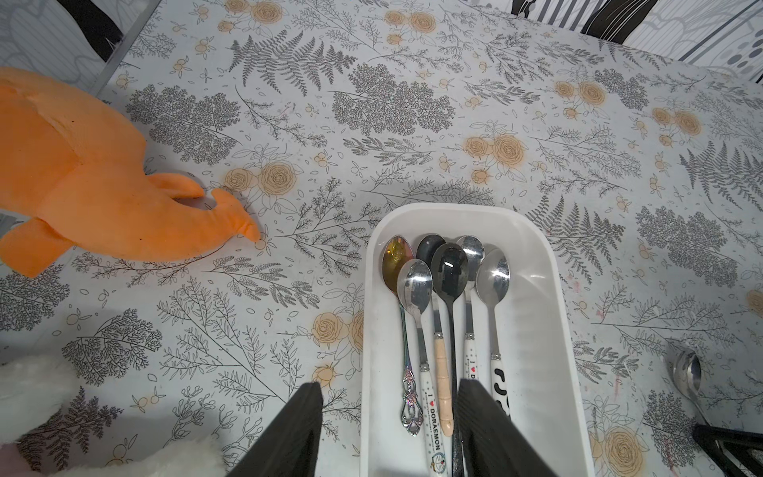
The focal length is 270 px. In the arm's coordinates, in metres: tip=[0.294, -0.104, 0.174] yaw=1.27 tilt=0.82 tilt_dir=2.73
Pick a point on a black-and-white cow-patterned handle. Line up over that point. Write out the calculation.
Black-and-white cow-patterned handle: at (496, 366)
Going straight down, the gripper lands at: (370, 367)
Error right in the image ≈ 0.124 m
Error up in the image ≈ -0.006 m
Image right, in the arm's axes = (cos(yaw), sin(yaw)) = (cos(1.27), sin(1.27)) = (0.296, 0.955)
Image up, in the arm's axes = (-sin(yaw), cos(yaw)) = (-0.955, 0.296)
Move = error right × image right + error up × image up = 0.124 × (0.296, 0.955) + (-0.006) × (-0.955, 0.296) = (0.042, 0.117) m
Target = tip + move = (0.294, -0.104) + (0.042, 0.117) = (0.336, 0.013) m
Distance to move = √(0.042² + 0.117²) = 0.124 m
Lined up to begin with (within 0.02 m)? 0.124 ≥ 0.02, so no
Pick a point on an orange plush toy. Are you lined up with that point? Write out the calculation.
Orange plush toy: at (75, 181)
Going straight down, the gripper lands at: (370, 367)
Error right in the image ≈ -0.226 m
Error up in the image ≈ 0.126 m
Image right, in the arm's axes = (cos(yaw), sin(yaw)) = (cos(1.27), sin(1.27)) = (0.296, 0.955)
Image up, in the arm's axes = (-sin(yaw), cos(yaw)) = (-0.955, 0.296)
Move = error right × image right + error up × image up = -0.226 × (0.296, 0.955) + 0.126 × (-0.955, 0.296) = (-0.187, -0.179) m
Target = tip + move = (0.294, -0.104) + (-0.187, -0.179) = (0.107, -0.283) m
Distance to move = √((-0.187)² + (-0.179)²) = 0.259 m
Lined up (within 0.02 m)? 0.259 ≥ 0.02, so no
